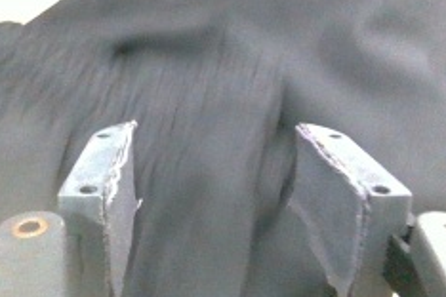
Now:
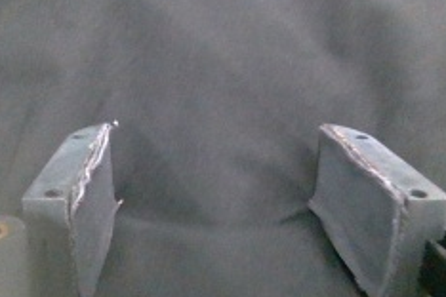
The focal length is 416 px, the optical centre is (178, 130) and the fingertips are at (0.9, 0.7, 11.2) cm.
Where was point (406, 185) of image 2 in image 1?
[370, 181]
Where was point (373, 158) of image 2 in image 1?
[343, 156]
